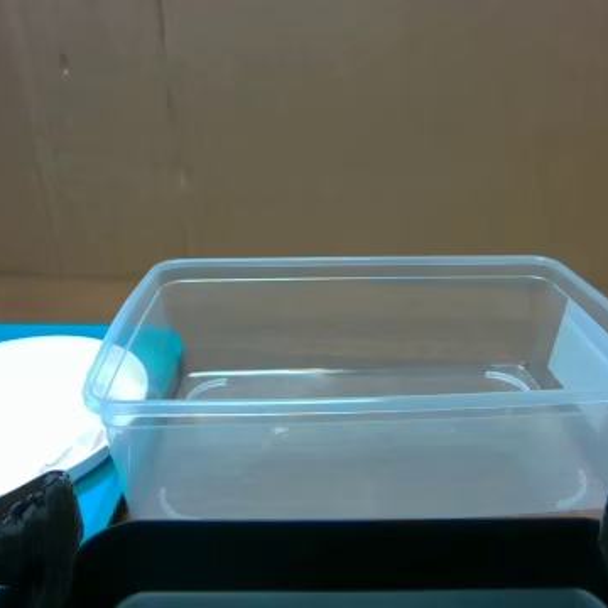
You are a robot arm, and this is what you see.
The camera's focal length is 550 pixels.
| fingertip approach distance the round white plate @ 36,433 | 9.2 inches |
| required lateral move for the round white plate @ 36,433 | Left |
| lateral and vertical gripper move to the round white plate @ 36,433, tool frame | Left: 8.4 inches / down: 6.7 inches |
